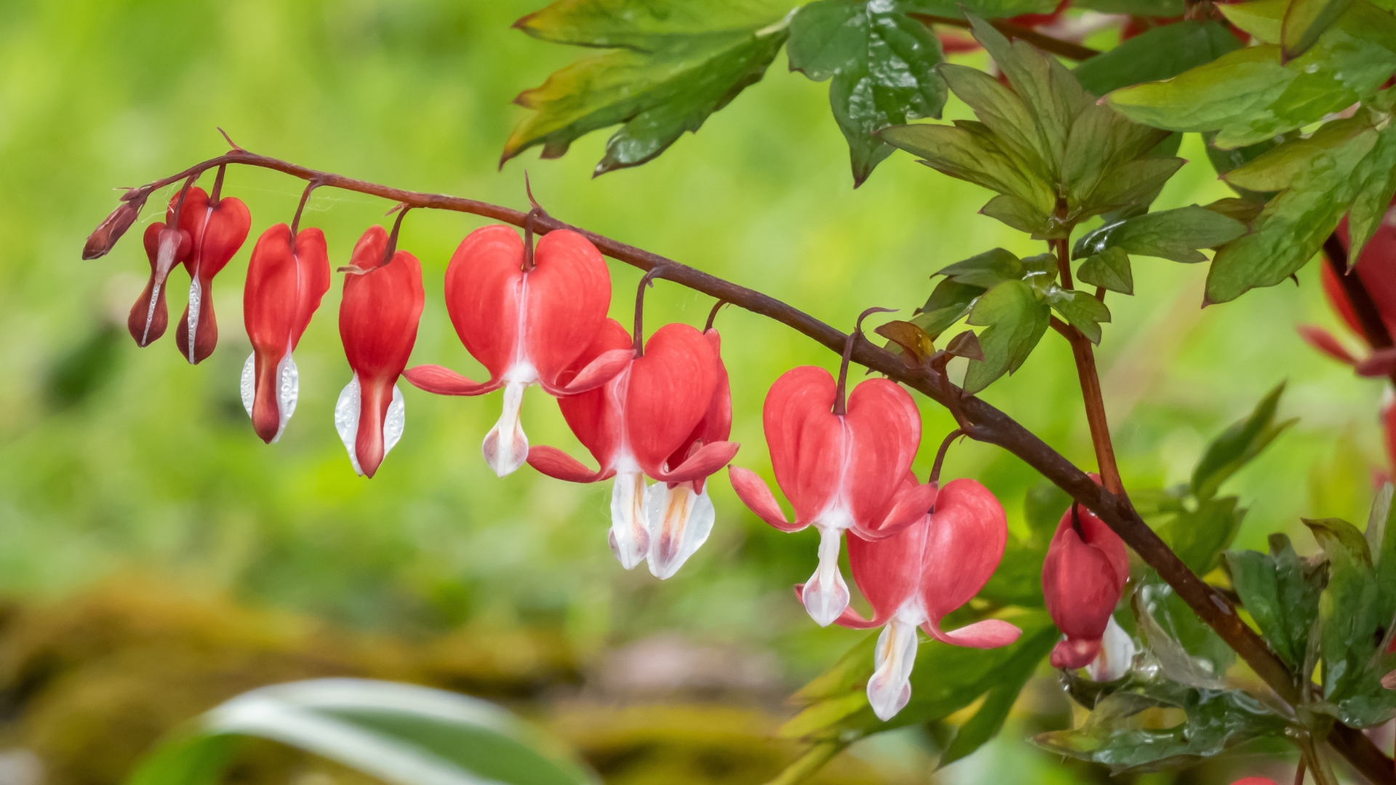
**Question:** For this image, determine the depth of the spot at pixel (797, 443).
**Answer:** 23.6 centimetres

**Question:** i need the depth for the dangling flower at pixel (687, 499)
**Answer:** 24.0 centimetres

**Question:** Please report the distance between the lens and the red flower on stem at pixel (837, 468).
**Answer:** 23.2 centimetres

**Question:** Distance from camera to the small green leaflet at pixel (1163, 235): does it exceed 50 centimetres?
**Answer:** no

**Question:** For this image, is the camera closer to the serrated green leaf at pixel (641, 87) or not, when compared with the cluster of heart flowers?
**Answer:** no

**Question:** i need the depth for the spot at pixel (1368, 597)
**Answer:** 25.5 centimetres

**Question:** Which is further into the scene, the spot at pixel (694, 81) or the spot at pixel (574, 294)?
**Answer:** the spot at pixel (694, 81)

